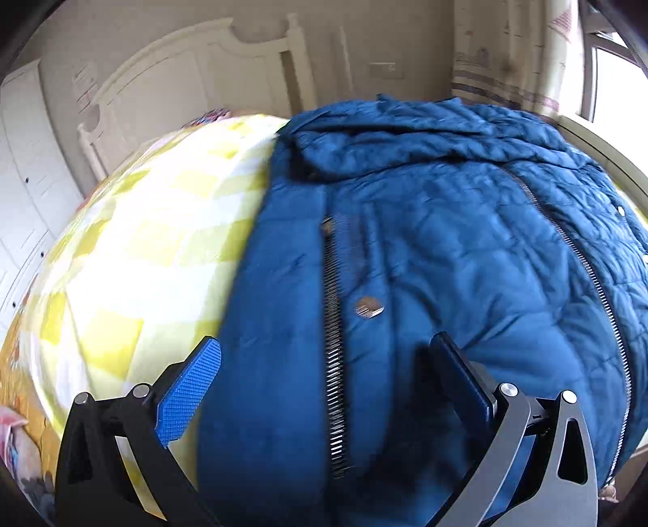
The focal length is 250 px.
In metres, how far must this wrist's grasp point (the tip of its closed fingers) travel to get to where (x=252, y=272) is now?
0.06

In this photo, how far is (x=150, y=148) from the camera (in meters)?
0.39

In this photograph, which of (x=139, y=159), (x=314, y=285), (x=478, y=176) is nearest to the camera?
(x=314, y=285)

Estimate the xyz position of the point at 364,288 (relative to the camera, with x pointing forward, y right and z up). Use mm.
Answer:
(136, 21, -11)

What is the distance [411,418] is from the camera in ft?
0.28

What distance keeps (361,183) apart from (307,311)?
13.6cm

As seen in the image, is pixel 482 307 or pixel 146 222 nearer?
pixel 482 307

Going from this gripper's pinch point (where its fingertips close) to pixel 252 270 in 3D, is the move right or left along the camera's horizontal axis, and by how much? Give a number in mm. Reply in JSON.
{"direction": "left", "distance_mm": 48}

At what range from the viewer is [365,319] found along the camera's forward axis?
12.2 cm

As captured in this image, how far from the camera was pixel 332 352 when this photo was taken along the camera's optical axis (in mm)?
113

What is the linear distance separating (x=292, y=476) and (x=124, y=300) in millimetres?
187

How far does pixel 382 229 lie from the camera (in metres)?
0.17

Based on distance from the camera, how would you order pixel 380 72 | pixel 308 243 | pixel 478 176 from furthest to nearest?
pixel 380 72
pixel 478 176
pixel 308 243

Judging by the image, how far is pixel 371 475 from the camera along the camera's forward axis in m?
0.07

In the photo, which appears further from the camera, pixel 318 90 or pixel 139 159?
pixel 318 90

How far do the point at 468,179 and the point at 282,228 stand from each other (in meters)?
0.17

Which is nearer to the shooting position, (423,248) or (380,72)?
(423,248)

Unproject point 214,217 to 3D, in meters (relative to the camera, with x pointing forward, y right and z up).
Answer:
(0.245, -0.119, 0.055)

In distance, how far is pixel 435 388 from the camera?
0.305 ft

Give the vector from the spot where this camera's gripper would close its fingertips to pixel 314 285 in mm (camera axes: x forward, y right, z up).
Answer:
(12, -6, 25)

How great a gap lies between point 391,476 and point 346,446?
24 millimetres

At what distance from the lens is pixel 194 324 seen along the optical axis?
155 mm

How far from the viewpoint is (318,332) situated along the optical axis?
122 millimetres

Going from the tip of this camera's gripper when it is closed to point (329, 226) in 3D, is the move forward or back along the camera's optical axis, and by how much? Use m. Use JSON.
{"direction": "forward", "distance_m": 0.048}

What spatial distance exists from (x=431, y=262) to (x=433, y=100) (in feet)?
4.18

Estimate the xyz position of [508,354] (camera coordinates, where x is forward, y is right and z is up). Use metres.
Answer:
(0.087, 0.084, -0.039)

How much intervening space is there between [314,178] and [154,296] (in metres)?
0.18
